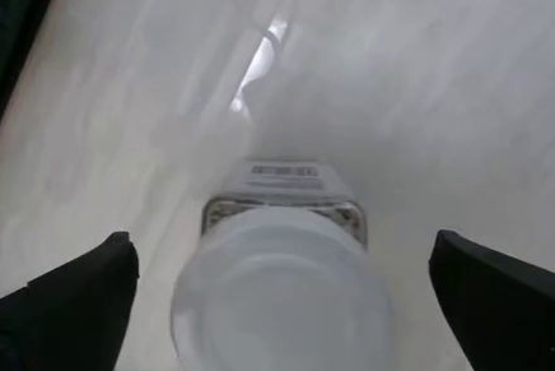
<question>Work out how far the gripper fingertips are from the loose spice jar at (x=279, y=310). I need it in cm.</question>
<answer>3 centimeters</answer>
